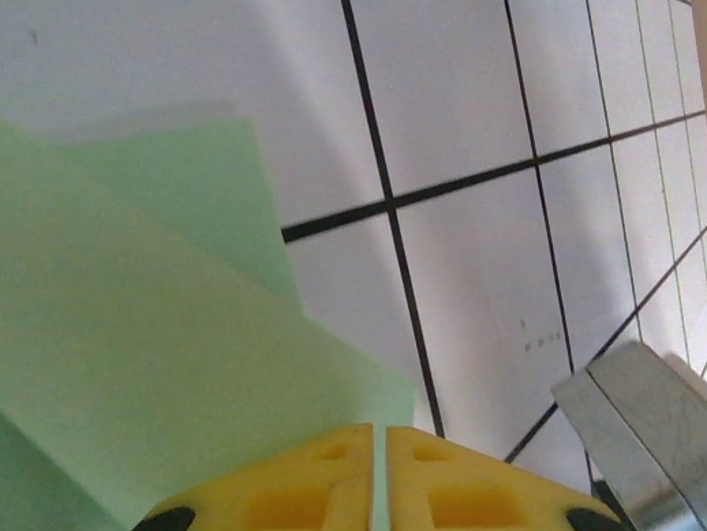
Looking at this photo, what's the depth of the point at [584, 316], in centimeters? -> 25.1 cm
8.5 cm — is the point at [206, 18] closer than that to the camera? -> no
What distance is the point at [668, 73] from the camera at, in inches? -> 15.8 in
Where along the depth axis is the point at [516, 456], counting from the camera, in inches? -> 7.8 in
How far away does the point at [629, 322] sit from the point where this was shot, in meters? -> 0.298 m
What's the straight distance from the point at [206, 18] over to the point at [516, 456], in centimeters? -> 17.4 cm
